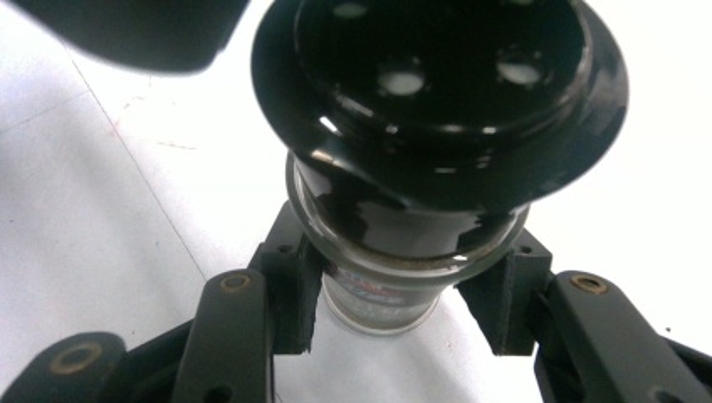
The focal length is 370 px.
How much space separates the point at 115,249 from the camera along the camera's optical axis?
13.8 cm

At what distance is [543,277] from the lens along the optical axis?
0.236 ft

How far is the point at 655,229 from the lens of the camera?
0.140m

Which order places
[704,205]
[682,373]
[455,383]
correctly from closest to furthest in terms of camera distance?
1. [682,373]
2. [455,383]
3. [704,205]

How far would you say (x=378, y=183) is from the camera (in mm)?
38

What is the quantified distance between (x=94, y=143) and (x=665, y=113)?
0.257 metres

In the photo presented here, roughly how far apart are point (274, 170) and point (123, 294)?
0.072 metres

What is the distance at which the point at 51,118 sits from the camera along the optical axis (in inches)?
6.53

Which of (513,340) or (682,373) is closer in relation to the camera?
(682,373)

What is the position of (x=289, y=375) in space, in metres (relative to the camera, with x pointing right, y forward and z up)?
(-0.021, 0.119, -0.057)

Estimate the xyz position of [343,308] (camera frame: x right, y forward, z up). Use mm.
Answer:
(-3, 94, -28)

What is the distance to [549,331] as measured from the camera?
0.068 metres

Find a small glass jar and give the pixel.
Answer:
(382, 294)

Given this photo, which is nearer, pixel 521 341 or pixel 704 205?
pixel 521 341

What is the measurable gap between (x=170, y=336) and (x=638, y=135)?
0.192 metres

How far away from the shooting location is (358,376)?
0.118 m

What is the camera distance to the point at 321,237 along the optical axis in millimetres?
61
